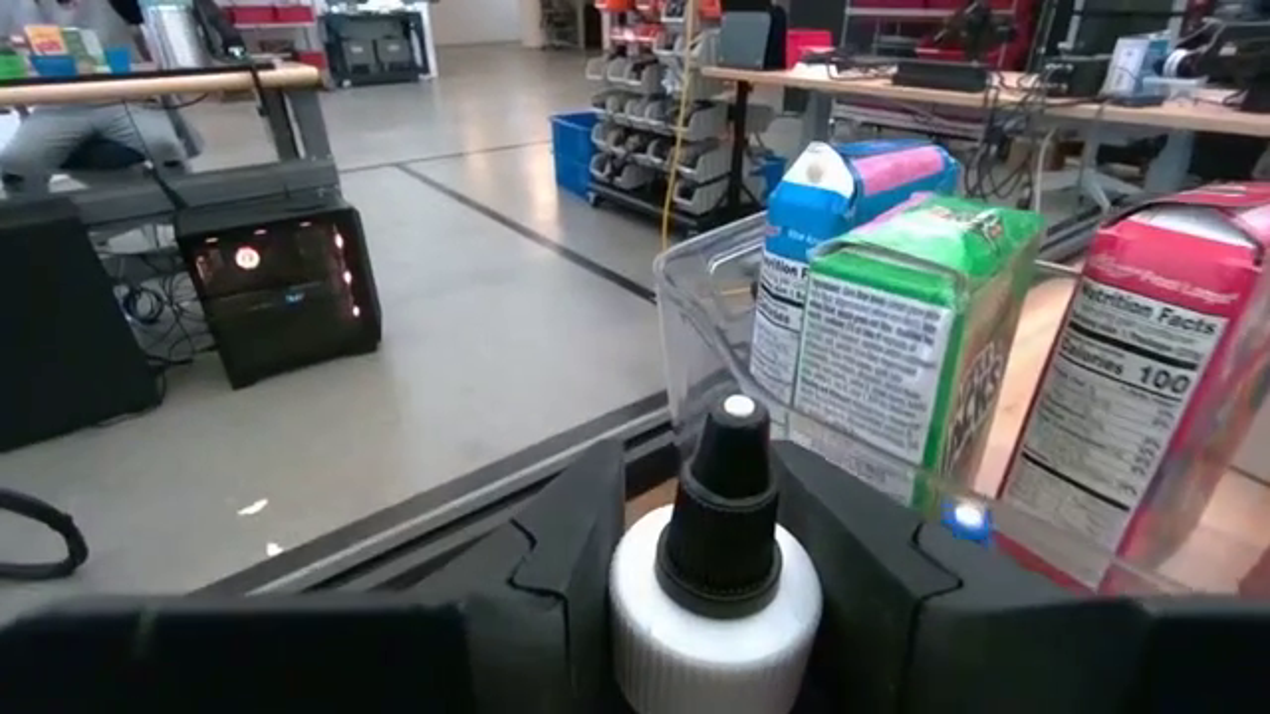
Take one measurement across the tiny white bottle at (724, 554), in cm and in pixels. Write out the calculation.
Real size ≈ 2.4 cm
Opposite edges: (616, 554), (806, 554)
Size in the image = 806 - 616 = 190 px
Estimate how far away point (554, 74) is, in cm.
574.6
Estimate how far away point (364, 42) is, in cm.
550.1
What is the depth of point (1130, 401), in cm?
18.1
